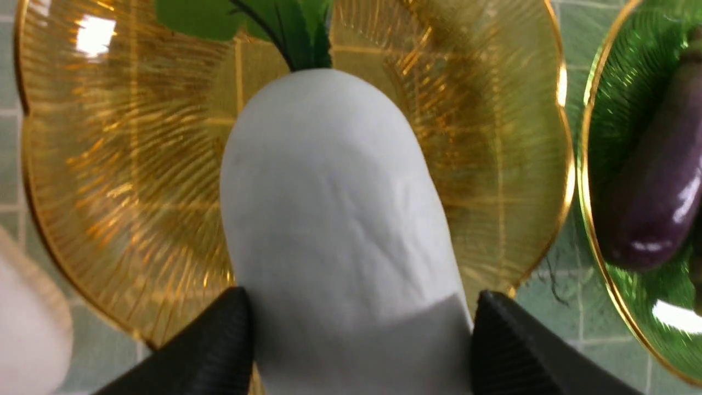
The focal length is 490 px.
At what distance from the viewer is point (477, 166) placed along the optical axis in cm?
27.4

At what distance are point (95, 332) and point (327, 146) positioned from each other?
169 mm

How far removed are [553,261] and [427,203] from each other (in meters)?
0.204

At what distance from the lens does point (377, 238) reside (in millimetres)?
102

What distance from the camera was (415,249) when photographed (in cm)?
10.3

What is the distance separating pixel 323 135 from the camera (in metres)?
0.105

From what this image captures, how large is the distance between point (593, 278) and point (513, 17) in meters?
0.156

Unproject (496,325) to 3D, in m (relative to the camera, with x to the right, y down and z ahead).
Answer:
(0.029, 0.025, 0.102)

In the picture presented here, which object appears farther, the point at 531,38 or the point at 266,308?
the point at 531,38

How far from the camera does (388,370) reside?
0.332 ft

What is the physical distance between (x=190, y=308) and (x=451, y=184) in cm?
14.7

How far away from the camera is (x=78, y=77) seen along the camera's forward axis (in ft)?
0.665

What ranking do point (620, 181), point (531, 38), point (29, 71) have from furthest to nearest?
1. point (620, 181)
2. point (531, 38)
3. point (29, 71)

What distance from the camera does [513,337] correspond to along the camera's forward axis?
0.094 metres

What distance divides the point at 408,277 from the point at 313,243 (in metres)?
0.021

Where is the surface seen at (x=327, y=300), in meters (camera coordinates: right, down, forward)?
(-0.005, 0.020, 0.101)

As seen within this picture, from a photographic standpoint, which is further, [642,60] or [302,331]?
[642,60]

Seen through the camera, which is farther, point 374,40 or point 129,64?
point 374,40

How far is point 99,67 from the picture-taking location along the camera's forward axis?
21.2cm

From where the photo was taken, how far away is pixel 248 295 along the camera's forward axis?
11.1 cm

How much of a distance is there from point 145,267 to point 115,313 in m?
0.026

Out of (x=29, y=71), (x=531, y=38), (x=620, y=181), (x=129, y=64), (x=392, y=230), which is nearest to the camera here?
(x=392, y=230)

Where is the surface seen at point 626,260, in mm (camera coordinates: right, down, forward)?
(148, 31, 269)
